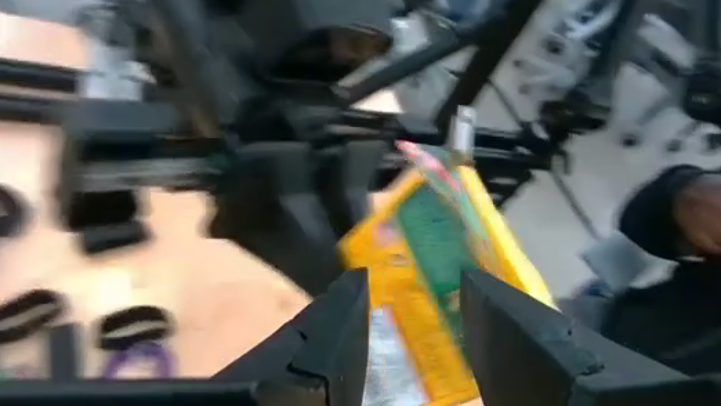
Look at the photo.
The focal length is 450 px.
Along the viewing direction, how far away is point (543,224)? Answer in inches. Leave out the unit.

85.2

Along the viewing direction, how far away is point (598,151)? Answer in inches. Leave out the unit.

114.6

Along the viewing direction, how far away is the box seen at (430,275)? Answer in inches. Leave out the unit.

5.7

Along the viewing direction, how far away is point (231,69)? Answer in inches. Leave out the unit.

7.5

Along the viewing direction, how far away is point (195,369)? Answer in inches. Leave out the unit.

14.4

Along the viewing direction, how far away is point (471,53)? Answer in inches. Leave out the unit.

21.6

